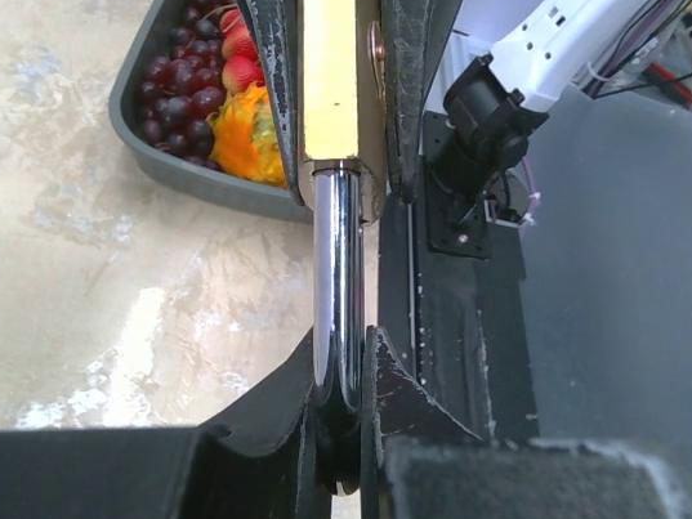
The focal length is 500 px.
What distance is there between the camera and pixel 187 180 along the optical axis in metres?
0.429

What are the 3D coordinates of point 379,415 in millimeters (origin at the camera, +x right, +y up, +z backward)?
(6, -25, -82)

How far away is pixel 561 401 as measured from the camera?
45.9cm

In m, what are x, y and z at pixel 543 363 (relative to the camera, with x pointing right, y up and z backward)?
(0.191, -0.101, -0.475)

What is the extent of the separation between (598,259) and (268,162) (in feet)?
1.312

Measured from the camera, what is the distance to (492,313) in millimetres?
488

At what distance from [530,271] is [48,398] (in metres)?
0.445

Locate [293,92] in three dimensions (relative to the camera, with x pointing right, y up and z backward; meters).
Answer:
(-0.011, 0.036, -0.108)

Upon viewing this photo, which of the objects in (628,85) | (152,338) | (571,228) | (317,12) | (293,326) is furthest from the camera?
(628,85)

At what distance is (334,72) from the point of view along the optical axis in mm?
84

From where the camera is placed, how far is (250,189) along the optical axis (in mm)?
412

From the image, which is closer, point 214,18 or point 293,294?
point 293,294

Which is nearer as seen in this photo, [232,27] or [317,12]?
[317,12]

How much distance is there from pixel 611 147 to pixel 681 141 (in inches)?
6.90

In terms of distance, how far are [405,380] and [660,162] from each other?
78.3 centimetres

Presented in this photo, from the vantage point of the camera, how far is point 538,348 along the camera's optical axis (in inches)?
18.95

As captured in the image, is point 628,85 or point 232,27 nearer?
point 232,27

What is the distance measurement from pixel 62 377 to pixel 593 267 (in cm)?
52.7

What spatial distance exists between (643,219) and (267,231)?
0.493 meters

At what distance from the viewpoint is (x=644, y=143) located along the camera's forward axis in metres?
0.727

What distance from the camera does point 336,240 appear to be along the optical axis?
0.286 feet

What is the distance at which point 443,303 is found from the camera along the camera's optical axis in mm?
482

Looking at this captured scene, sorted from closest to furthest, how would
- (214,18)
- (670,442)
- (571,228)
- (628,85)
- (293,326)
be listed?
1. (293,326)
2. (670,442)
3. (214,18)
4. (571,228)
5. (628,85)
